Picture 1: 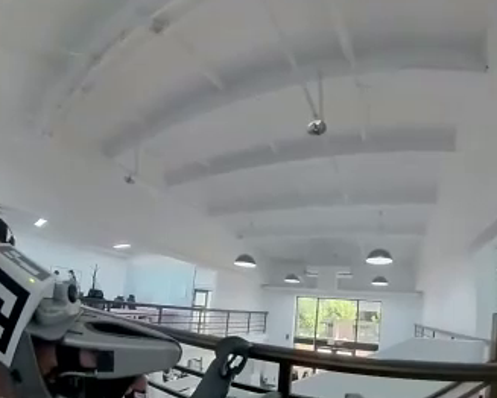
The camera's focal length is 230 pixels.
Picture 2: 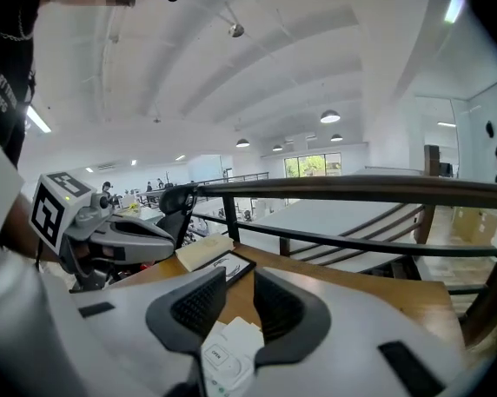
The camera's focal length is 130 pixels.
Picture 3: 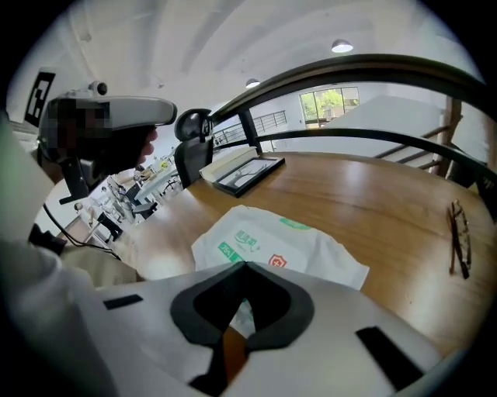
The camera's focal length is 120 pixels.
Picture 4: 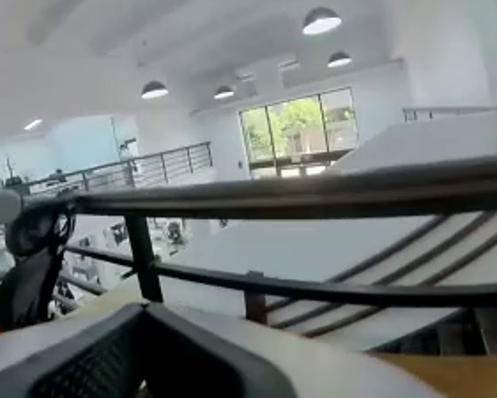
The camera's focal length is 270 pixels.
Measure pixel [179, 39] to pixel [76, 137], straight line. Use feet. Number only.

10.2

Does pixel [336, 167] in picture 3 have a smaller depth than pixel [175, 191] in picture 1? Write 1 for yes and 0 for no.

1

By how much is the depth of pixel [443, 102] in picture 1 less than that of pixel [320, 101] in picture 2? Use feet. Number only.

4.4

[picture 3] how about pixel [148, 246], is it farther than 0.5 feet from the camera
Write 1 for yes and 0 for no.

1

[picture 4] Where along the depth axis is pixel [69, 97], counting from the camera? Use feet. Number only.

13.7

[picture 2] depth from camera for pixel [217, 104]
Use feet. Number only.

12.3

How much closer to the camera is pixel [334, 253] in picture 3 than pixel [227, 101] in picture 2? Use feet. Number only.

12.0

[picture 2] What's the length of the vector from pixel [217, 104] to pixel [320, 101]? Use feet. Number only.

11.6

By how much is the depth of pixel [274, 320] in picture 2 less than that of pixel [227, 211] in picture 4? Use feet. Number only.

1.6

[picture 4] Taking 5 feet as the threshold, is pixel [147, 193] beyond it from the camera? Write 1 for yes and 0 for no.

0

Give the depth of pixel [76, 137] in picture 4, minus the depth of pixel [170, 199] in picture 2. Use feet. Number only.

14.1

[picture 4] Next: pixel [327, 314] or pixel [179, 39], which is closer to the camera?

pixel [327, 314]

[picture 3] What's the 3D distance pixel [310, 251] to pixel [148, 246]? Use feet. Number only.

1.2

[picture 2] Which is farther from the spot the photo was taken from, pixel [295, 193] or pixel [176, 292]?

pixel [295, 193]

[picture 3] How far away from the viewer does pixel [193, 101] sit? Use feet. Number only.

11.8

